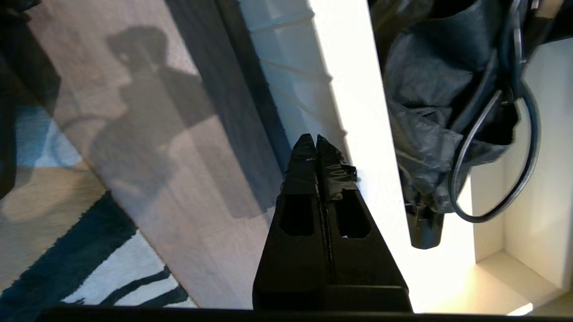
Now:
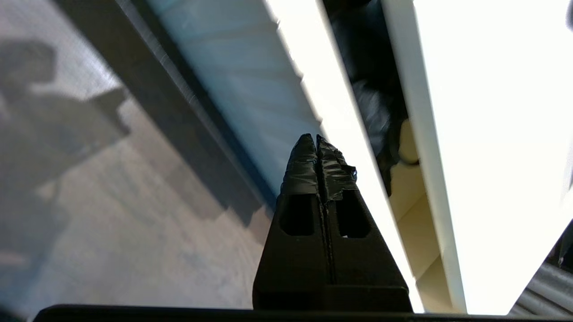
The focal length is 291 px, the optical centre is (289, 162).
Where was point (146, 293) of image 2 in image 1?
[227, 243]
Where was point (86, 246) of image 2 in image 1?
[194, 183]
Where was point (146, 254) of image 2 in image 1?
[237, 207]
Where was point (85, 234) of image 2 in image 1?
[197, 172]
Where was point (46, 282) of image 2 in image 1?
[158, 204]
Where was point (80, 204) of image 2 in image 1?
[201, 144]
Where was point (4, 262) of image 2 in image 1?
[137, 176]
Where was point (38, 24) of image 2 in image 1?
out of view
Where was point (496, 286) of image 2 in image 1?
out of view
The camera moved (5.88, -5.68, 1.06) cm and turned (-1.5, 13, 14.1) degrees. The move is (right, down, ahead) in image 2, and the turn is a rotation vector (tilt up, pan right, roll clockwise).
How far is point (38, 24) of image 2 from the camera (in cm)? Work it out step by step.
Match in image 1: out of view, so can't triangulate
Depth ≈ 36.6 cm
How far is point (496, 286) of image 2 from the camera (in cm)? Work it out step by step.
Match in image 1: out of view, so can't triangulate
Depth ≈ 35.2 cm
